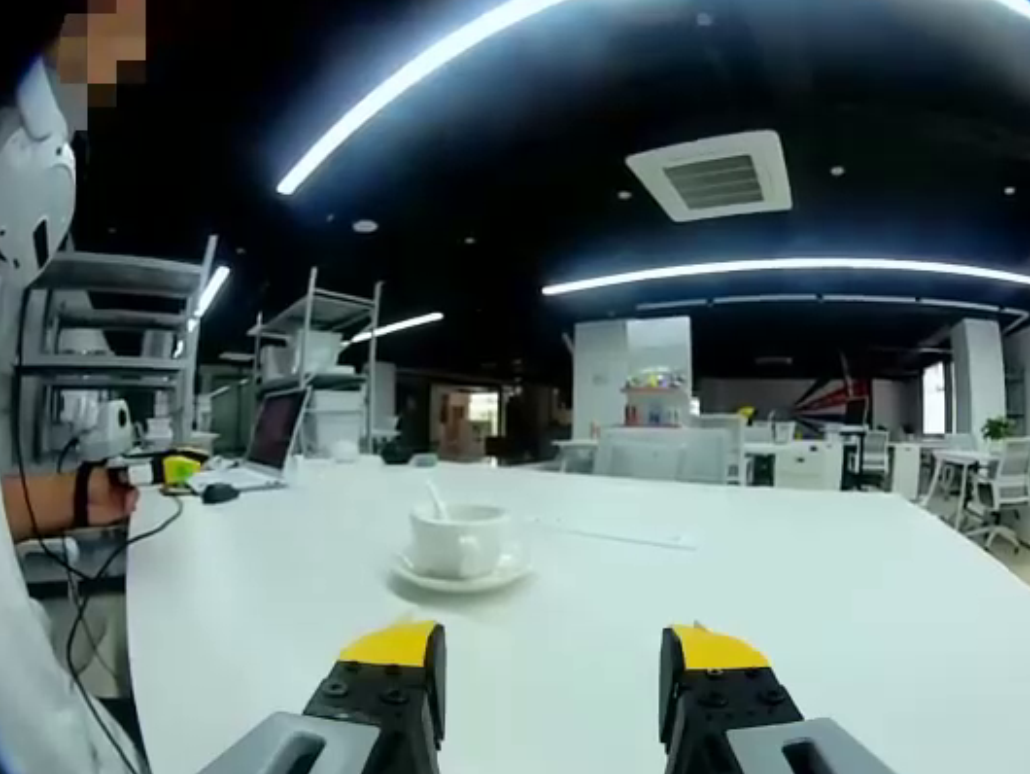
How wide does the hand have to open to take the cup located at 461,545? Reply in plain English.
The width of the cup located at 461,545 is 3.6 inches.
